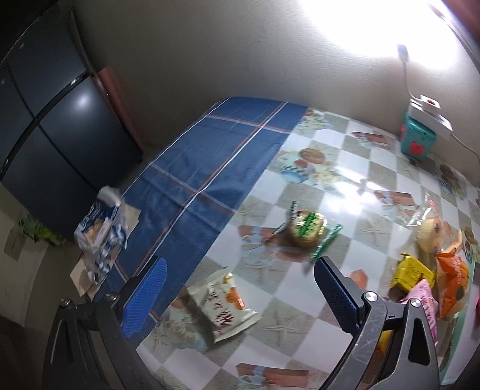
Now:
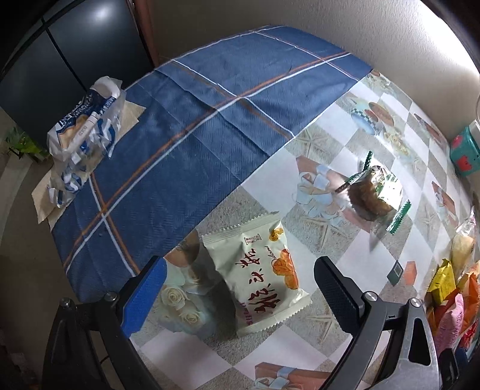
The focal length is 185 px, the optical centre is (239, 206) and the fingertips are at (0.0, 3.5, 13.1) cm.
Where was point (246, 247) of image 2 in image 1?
[210, 290]
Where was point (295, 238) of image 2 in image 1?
[243, 280]
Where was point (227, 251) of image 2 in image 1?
[201, 294]
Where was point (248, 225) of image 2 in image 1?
[210, 278]
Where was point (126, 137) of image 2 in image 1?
[133, 233]
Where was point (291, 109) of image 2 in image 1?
[232, 191]
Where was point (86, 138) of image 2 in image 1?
[108, 239]
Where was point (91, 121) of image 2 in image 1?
[106, 224]
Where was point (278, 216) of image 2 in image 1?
[228, 269]
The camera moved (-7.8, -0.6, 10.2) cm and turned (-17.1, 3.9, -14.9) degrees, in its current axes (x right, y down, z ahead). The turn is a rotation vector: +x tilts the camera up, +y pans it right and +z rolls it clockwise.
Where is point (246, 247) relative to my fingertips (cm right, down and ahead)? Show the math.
In image 1: (210, 290)
Lens distortion: too large to triangulate
Estimated depth ≈ 13.9 cm
Right of the camera = (x - centre x) * depth / focal length = (246 - 239) * 13.9 / 185 = 0.5 cm
Down from the camera = (y - centre y) * depth / focal length = (247 - 206) * 13.9 / 185 = 3.1 cm
Offset = (right, down, depth) - fingertips = (0.5, 3.1, 13.9) - (0.0, 3.5, 13.1) = (0.5, -0.4, 0.8) cm
Between the fingers? maybe
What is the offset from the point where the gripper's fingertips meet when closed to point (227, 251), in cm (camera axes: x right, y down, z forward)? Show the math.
In image 1: (201, 294)
Lens distortion: too large to triangulate
Estimated depth ≈ 14.1 cm
Right of the camera = (x - centre x) * depth / focal length = (227 - 239) * 14.1 / 185 = -0.9 cm
Down from the camera = (y - centre y) * depth / focal length = (251 - 206) * 14.1 / 185 = 3.4 cm
Offset = (right, down, depth) - fingertips = (-0.9, 3.4, 14.1) - (0.0, 3.5, 13.1) = (-0.9, -0.1, 1.0) cm
Between the fingers? maybe
